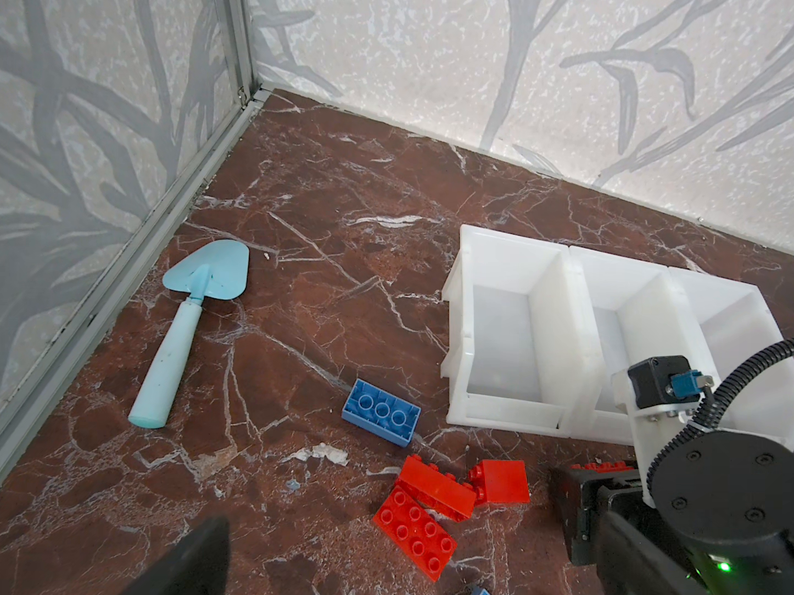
Query: What's the sideways direction that gets the gripper clear of the blue lego near (375, 410)?
Result: right
Query: Which vertical direction in the frame gets the red lego near (426, 543) over to the blue lego near (375, 410)?
Result: up
Query: Based on this photo, does the red lego near (426, 543) appear right of the end effector? Yes or no?
Result: yes
